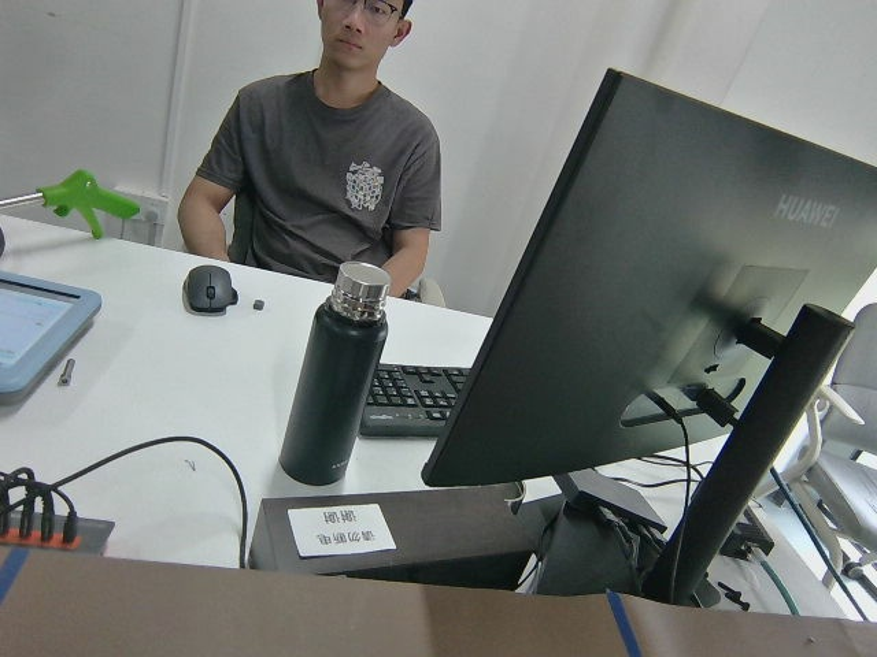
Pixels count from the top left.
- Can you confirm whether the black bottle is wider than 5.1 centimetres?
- yes
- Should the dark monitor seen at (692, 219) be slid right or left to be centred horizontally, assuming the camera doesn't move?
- left
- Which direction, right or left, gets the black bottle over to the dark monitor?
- right
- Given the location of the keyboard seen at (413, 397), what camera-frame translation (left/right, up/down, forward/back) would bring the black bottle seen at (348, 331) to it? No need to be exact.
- right 5 centimetres, down 8 centimetres, forward 22 centimetres
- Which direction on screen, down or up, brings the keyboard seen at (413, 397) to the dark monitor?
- up
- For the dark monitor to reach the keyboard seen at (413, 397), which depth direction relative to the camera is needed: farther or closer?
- farther
